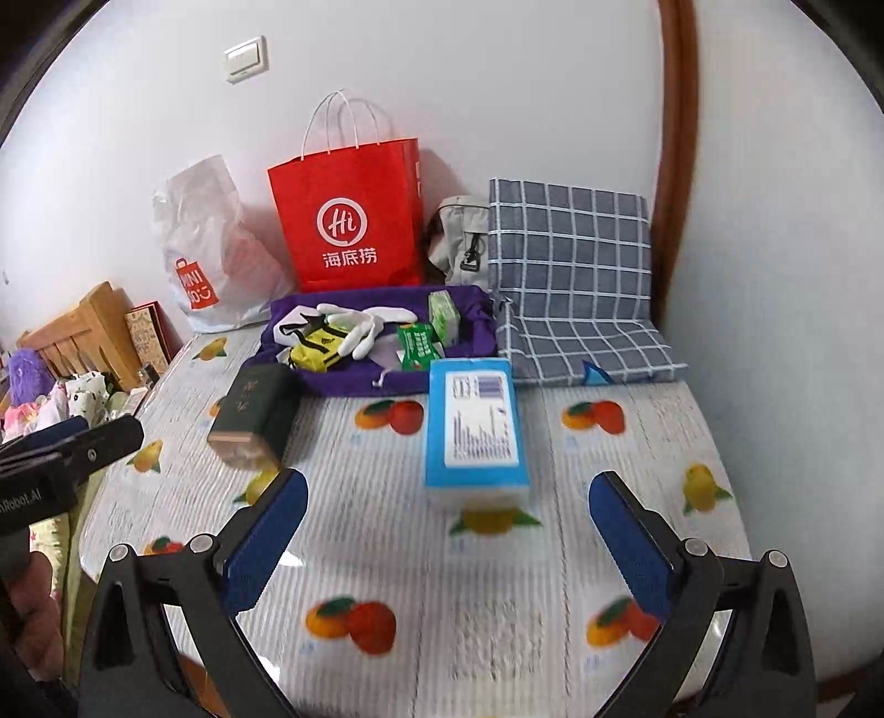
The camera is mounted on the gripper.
Given a maximum jaw aperture of 12 centimeters, is the blue tissue pack narrow enough to be grasped between the jaws? -> yes
Destination is the blue tissue pack. Moving the green snack packet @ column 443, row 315 there: closer to the camera or farther from the camera? -> closer
What is the camera-frame offset (left/right, up/down, forward/back) of the green snack packet @ column 443, row 315 relative to the red paper bag @ column 351, row 210? (in cm) Roughly is fine. -> right 14, then down 18, then back 2
